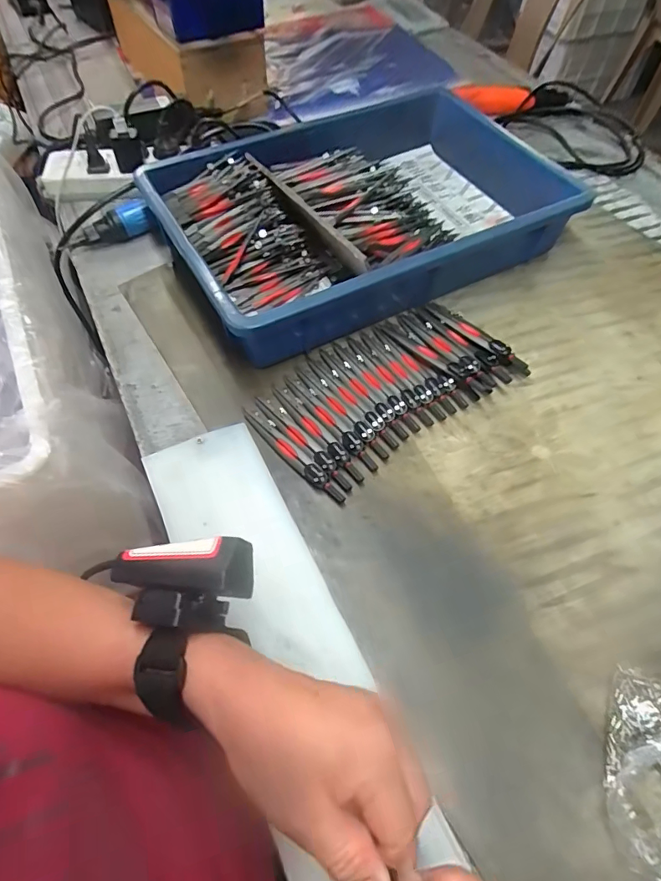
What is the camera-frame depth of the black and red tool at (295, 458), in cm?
41.7
